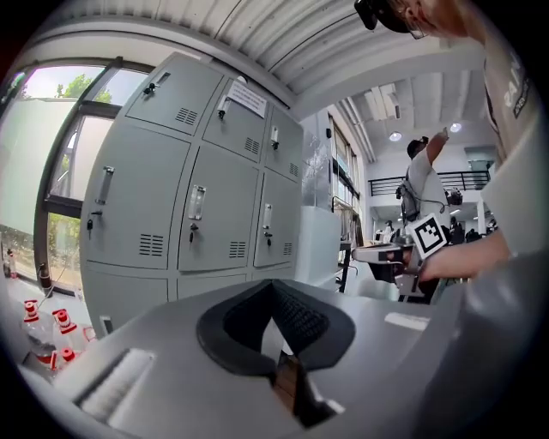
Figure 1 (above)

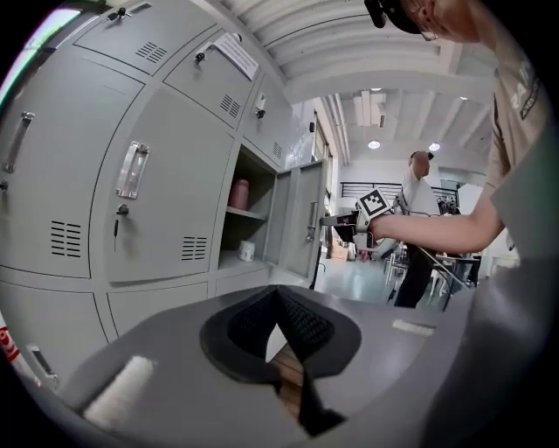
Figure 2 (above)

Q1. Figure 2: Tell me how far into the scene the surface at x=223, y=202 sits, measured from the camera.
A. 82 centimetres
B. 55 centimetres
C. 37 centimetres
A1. C

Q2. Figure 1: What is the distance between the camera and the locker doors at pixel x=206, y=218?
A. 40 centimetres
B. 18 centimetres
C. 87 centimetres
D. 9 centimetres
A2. A

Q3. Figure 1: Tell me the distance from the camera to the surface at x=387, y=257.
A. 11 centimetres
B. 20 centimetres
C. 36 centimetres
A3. B

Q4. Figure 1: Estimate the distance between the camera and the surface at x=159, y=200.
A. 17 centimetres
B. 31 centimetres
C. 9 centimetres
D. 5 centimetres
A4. B

